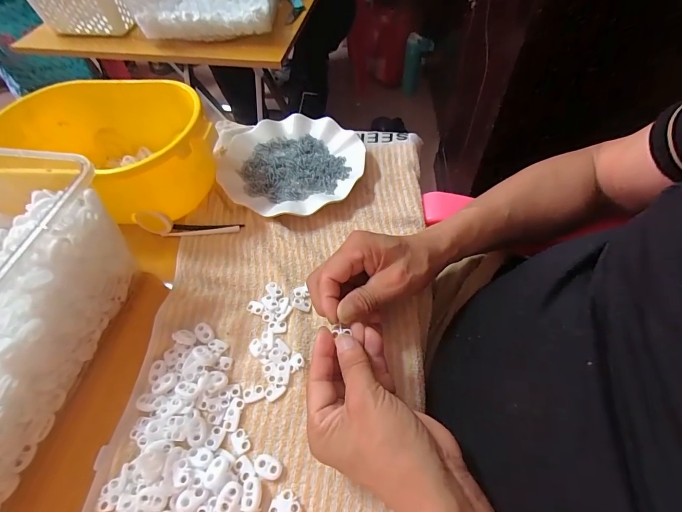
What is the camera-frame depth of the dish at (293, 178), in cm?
45.5
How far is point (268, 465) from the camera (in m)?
0.27
